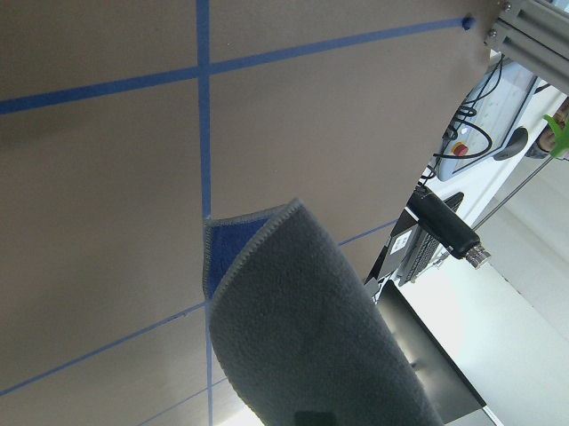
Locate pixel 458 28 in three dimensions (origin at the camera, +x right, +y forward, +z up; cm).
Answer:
(20.0, 47.6, 21.6)

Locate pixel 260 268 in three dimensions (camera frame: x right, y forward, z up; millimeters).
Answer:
(-10, 169, -22)

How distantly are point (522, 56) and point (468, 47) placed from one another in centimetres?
6.2

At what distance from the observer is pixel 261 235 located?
0.17 meters

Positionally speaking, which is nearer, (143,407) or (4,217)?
(4,217)

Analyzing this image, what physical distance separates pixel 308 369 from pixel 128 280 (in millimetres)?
372

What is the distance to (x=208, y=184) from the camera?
1.446 ft

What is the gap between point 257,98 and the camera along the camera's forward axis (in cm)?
39.0

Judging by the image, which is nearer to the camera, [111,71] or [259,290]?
[259,290]

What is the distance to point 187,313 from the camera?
0.62 m

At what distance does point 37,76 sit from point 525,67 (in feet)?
1.64

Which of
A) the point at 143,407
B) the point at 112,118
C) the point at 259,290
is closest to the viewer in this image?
the point at 259,290

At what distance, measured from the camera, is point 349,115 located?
0.49 metres

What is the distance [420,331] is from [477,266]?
0.649 ft

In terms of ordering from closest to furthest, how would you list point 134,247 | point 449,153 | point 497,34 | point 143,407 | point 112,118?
point 112,118 < point 134,247 < point 497,34 < point 143,407 < point 449,153

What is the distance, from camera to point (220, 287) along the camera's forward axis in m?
0.17

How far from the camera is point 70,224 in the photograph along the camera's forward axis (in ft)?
1.25

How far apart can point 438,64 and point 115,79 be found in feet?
1.25

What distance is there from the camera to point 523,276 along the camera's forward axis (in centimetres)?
219.9

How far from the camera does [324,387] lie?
0.17m

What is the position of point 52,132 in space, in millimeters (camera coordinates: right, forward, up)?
(-173, 307, 62)

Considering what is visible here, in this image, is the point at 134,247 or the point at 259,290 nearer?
the point at 259,290

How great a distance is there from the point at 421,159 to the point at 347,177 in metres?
0.16
